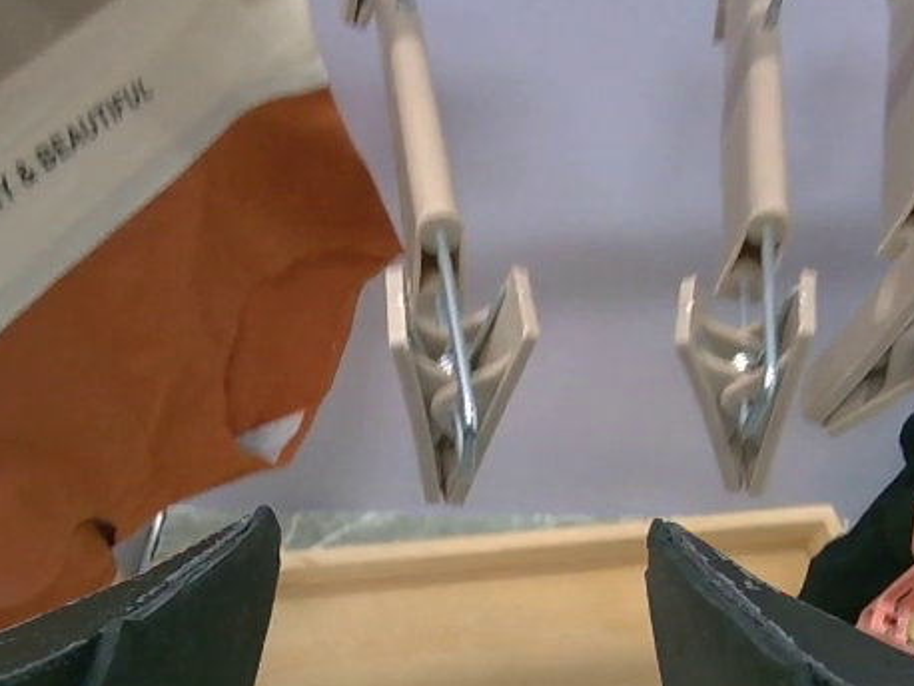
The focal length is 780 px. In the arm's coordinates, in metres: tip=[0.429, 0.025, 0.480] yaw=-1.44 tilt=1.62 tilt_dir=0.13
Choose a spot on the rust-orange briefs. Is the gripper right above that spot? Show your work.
Rust-orange briefs: pixel (118, 377)
Spot straight below the gripper: below the picture
Offset right in the picture ≈ -0.147 m
Offset up in the picture ≈ 0.153 m
Picture right, in the arm's axes = (cos(yaw), sin(yaw)) = (cos(-1.44), sin(-1.44)) = (0.130, -0.991)
Picture up, in the arm's axes = (-sin(yaw), cos(yaw)) = (0.991, 0.130)
Move = offset right × picture right + offset up × picture up = -0.147 × (0.130, -0.991) + 0.153 × (0.991, 0.130) = (0.133, 0.166) m
Target = tip + move = (0.429, 0.025) + (0.133, 0.166) = (0.562, 0.191) m
Length of the move = √(0.133² + 0.166²) = 0.213 m
Lined up (within 0.02 m)? 0.213 ≥ 0.02, so no
